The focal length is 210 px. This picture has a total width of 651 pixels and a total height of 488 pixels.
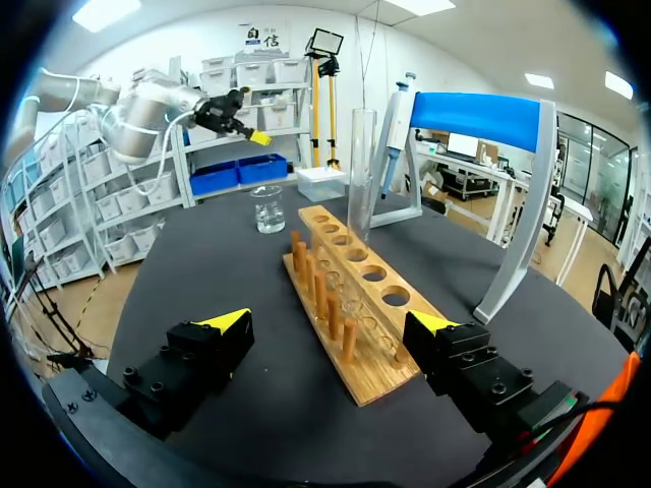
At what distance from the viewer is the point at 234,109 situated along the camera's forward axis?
39.9cm

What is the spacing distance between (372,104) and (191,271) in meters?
2.782

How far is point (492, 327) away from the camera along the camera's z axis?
19.0 cm

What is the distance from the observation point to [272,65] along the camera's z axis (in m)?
1.350

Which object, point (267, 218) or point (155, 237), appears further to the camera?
point (155, 237)

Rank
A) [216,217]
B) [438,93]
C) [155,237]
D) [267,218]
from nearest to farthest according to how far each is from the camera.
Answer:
[438,93] → [267,218] → [216,217] → [155,237]

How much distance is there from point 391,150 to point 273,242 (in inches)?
10.38

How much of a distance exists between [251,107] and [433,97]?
5.125 ft

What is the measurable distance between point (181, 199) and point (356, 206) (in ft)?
6.117

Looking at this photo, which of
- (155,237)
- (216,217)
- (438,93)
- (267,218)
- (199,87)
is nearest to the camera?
(438,93)

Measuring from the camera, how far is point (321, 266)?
295 mm

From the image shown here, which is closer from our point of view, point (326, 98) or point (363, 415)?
point (363, 415)

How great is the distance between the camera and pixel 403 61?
215.4cm

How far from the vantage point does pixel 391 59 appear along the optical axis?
209.0 centimetres

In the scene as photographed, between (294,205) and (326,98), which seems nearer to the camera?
(294,205)

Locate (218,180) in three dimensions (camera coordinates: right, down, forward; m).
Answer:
(-0.922, -0.472, 1.565)

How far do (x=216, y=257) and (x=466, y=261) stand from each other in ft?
1.439

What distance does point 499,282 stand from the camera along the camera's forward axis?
0.184 m

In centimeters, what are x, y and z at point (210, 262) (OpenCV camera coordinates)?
(-21.0, 4.5, 33.5)

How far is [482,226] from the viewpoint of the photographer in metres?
2.068

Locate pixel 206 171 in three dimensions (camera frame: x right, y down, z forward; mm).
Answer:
(-1199, -647, 1785)

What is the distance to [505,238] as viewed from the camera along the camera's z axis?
1726mm

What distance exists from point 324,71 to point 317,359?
223.5cm
